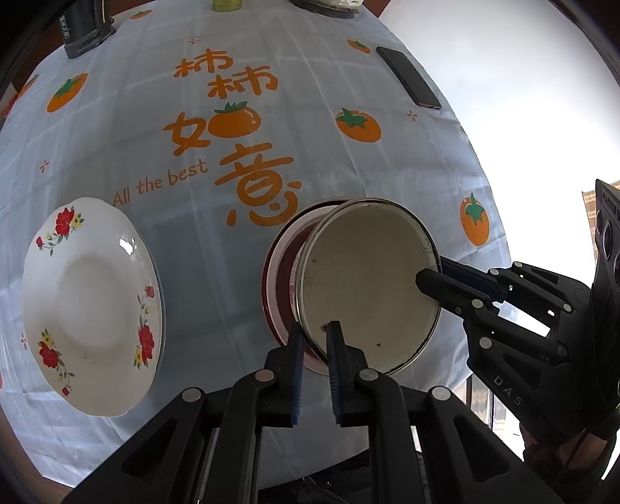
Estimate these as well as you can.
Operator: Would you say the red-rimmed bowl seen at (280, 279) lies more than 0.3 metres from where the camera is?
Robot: no
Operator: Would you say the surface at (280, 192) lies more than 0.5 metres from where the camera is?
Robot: no
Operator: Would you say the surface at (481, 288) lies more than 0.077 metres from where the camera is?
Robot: yes
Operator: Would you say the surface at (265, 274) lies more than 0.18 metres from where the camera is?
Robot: no
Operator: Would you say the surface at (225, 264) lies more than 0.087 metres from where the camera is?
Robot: yes
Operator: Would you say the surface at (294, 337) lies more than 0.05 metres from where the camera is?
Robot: yes
